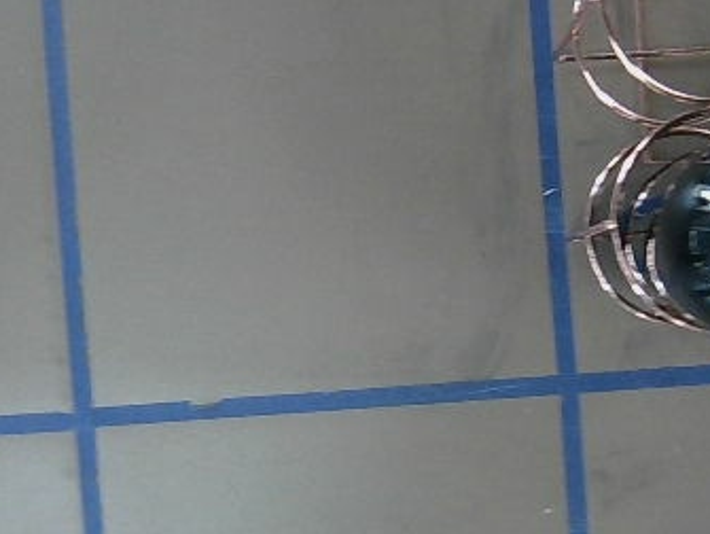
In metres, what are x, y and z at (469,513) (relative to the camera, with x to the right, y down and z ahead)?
(0.058, 0.125, 0.491)

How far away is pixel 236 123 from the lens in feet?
1.64

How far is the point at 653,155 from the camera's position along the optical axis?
0.48 meters

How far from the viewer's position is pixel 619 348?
1.592ft

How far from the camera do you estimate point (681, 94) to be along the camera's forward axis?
47.2cm

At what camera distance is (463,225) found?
491 mm

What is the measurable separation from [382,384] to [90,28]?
0.762 feet

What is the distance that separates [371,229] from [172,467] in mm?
158

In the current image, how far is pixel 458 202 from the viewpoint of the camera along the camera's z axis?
49.1 cm

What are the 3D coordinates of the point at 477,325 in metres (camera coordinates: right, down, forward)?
(0.062, 0.029, 0.491)

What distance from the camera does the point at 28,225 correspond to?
0.51 m

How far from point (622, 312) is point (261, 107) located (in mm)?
209

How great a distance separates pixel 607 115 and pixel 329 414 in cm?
20.5

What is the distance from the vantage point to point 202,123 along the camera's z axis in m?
0.50

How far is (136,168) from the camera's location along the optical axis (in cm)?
50.4

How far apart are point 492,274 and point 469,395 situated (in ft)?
0.20

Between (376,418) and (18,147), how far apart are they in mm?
227

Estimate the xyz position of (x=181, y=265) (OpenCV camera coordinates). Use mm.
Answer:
(-88, 0, 502)
